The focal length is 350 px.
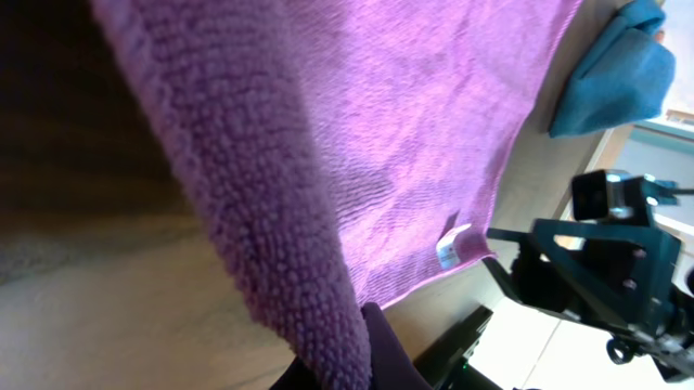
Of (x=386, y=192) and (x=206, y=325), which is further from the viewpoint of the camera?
(x=386, y=192)

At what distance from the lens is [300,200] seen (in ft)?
0.251

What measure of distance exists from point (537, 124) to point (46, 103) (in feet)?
1.225

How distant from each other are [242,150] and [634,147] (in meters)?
3.610

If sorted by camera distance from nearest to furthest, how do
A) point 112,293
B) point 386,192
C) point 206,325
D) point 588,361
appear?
point 112,293, point 206,325, point 386,192, point 588,361

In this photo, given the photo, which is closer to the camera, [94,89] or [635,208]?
[94,89]

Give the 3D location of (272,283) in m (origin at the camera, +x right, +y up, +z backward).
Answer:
(-0.016, -0.018, -0.073)

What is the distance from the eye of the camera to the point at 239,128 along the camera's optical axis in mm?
69

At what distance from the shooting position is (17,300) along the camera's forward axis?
0.073 m

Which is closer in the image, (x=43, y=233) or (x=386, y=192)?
(x=43, y=233)

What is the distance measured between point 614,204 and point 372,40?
10.18 inches

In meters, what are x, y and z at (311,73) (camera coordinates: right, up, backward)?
(-0.011, 0.036, -0.103)

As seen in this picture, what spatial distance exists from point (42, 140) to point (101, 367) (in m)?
0.066

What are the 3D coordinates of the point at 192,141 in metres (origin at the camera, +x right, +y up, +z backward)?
(-0.030, 0.010, -0.067)

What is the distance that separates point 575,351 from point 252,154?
3.801 m

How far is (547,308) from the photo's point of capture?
0.277 meters

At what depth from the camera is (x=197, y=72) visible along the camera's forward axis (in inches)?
2.51

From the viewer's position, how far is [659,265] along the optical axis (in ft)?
0.685

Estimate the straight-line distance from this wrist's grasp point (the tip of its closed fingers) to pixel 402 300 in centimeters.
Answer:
17.5

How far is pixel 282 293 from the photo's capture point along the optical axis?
0.074 metres

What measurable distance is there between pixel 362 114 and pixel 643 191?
260mm

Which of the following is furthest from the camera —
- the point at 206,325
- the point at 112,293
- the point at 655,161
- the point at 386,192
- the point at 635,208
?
the point at 655,161

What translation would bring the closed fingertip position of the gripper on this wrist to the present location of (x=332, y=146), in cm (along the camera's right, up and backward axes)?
(-0.5, 5.1, -2.8)

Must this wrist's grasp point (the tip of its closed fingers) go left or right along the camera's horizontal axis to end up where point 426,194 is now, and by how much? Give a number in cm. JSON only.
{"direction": "right", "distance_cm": 4.4}

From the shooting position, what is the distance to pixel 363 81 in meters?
0.120

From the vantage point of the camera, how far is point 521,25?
0.201 m

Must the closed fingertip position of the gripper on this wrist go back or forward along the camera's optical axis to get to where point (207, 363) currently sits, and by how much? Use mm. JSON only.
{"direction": "forward", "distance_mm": 33}
